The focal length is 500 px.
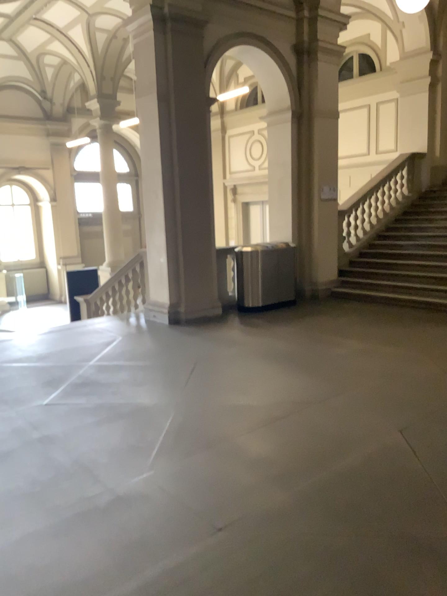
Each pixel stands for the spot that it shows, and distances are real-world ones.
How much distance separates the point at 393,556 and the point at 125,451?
5.82 ft

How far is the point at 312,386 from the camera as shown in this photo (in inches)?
172

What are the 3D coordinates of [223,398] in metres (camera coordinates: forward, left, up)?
(4.20, -0.01, -0.90)

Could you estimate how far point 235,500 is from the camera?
2711 mm

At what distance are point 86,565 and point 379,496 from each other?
5.04 feet

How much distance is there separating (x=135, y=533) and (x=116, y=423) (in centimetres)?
136

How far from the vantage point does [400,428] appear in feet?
11.5

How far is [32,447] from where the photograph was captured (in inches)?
135

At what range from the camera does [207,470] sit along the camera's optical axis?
304 centimetres

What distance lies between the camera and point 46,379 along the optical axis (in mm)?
4781

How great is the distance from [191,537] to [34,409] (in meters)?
2.17

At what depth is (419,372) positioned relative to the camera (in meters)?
4.58

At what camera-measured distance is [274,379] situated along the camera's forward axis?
15.1ft

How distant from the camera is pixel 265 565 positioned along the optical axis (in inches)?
86.6

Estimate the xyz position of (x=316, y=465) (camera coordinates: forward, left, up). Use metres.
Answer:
(3.05, -0.57, -1.06)

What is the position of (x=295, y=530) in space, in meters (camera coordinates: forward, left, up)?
(2.43, -0.36, -1.17)
